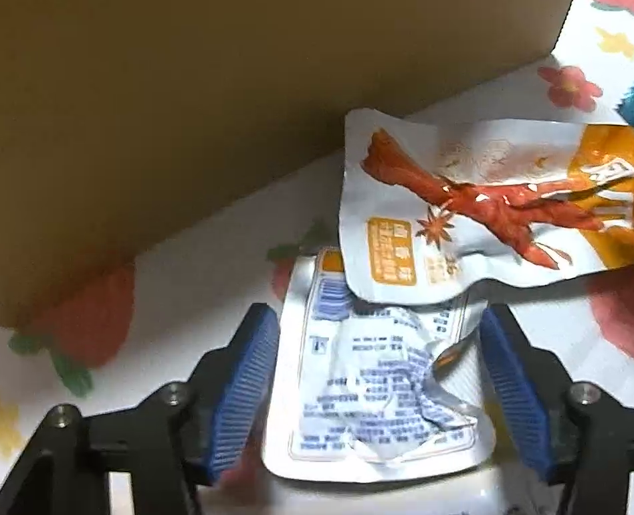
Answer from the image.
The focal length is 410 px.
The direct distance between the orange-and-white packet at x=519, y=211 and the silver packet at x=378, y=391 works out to 8.0 cm.
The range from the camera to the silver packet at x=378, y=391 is 11.5 cm.
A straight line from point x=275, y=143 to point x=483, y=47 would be 9.5 cm long.
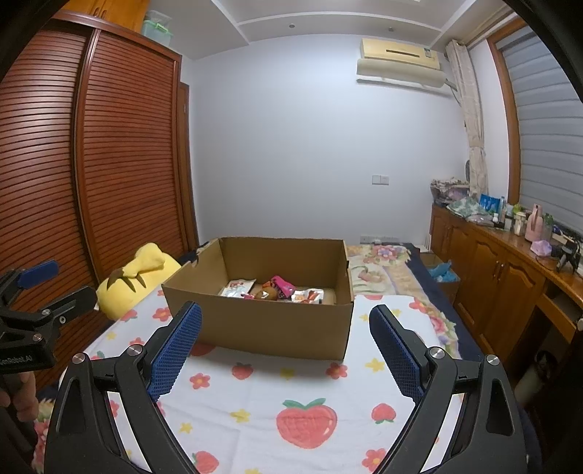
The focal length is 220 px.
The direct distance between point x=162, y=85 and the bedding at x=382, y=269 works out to 171.2 cm.
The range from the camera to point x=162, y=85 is 94.3 cm.
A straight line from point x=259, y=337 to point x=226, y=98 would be 236.2 cm long.
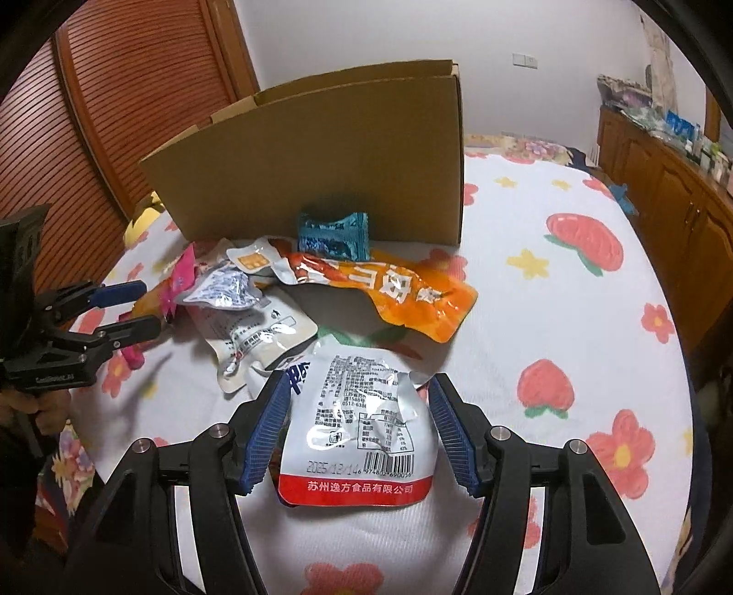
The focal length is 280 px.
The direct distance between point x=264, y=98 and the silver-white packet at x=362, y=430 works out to 46.3 cm.
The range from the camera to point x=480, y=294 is 16.8 cm.
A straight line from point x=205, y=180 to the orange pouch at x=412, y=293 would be 20.2 cm long.
